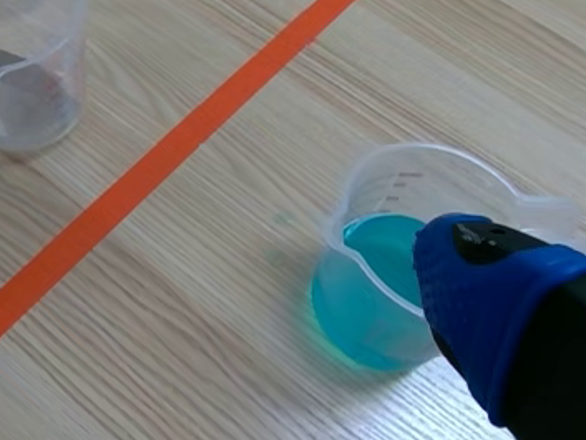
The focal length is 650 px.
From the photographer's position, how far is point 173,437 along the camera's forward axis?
1.026 ft

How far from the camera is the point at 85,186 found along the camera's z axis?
14.41 inches

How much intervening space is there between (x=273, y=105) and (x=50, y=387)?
217mm

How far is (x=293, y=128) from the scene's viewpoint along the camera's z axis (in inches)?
16.18

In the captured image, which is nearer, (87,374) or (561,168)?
(87,374)

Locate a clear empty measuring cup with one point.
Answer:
[0,42]

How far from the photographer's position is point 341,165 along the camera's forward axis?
1.329 ft

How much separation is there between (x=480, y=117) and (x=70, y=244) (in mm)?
274

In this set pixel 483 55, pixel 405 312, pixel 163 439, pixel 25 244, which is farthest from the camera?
pixel 483 55

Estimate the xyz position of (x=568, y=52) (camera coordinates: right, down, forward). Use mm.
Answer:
(194, -119, 485)

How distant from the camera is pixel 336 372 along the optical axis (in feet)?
1.127

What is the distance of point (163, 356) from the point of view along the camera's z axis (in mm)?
330

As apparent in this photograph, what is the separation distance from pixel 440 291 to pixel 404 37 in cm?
38.5

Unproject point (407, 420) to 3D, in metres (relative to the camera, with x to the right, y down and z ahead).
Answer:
(0.057, 0.102, 0.339)

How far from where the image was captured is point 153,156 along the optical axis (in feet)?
1.259

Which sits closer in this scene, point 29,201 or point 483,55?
point 29,201

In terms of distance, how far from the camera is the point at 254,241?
37.0 cm

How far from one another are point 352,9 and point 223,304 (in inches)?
9.56
